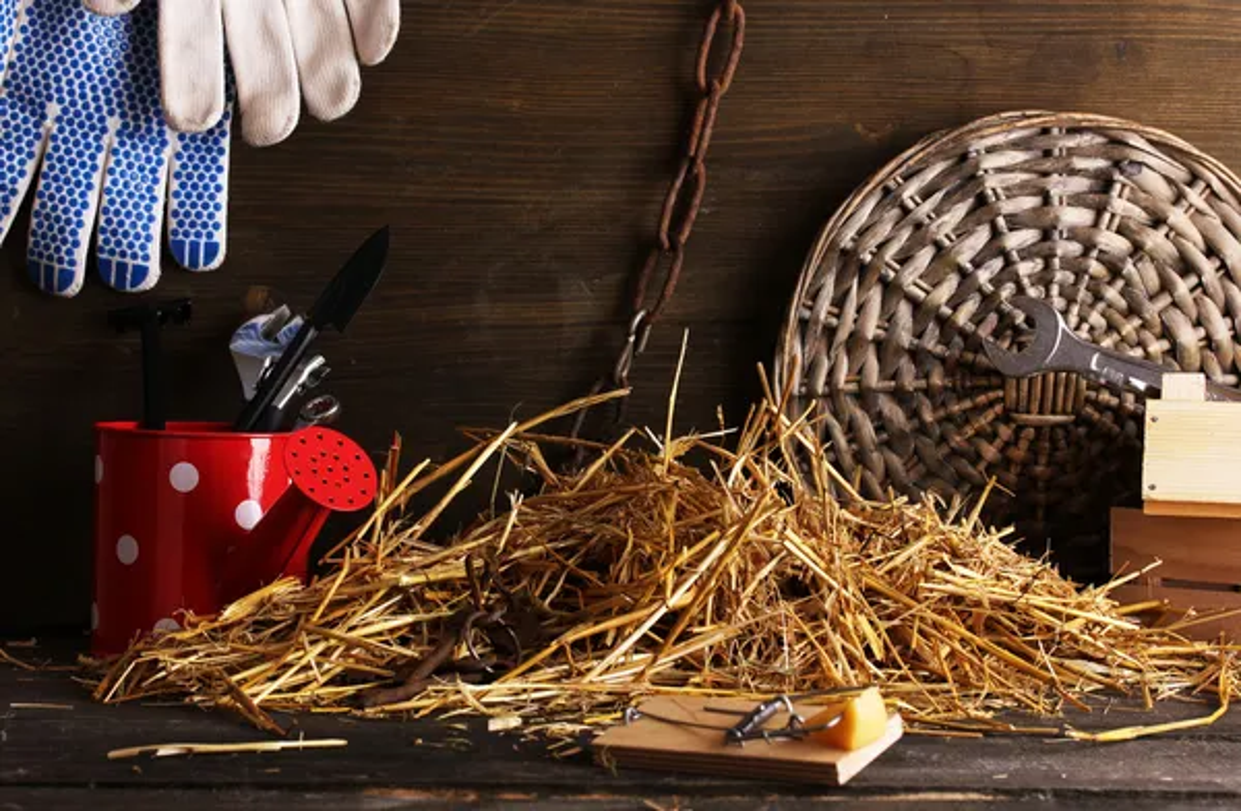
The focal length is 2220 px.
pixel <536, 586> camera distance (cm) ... 90.2
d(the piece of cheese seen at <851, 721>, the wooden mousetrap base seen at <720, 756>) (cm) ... 4.5
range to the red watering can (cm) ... 92.2
